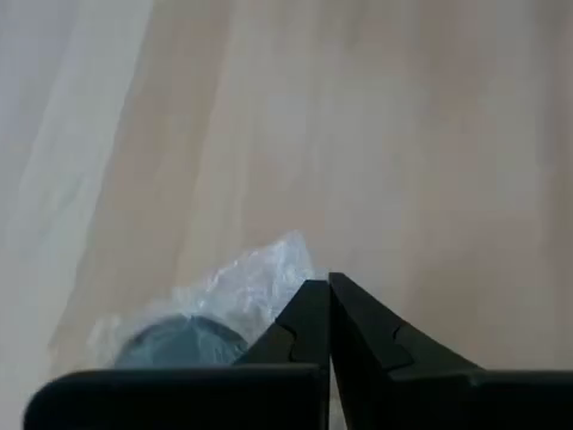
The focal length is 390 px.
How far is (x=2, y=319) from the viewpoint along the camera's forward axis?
16.4cm

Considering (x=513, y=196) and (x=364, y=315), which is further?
(x=513, y=196)

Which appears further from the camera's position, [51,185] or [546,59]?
[51,185]

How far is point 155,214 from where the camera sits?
162 mm

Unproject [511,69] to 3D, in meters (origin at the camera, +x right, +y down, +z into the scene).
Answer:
(0.086, -0.055, 0.146)

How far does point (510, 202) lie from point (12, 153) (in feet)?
0.725

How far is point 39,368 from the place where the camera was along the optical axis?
0.505 ft

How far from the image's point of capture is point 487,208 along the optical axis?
13.4cm

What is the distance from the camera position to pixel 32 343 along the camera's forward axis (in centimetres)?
15.8

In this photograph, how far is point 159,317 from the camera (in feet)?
0.485

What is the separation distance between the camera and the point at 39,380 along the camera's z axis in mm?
153

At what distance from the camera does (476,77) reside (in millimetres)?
148

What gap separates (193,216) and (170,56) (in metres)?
0.083

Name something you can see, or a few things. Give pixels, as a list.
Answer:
- crinkled clear wrapper (277, 269)

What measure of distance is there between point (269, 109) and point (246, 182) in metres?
0.033

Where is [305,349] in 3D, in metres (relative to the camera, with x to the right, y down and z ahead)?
(0.003, 0.022, 0.064)

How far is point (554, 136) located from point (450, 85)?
0.041 metres

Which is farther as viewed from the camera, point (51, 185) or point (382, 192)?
point (51, 185)
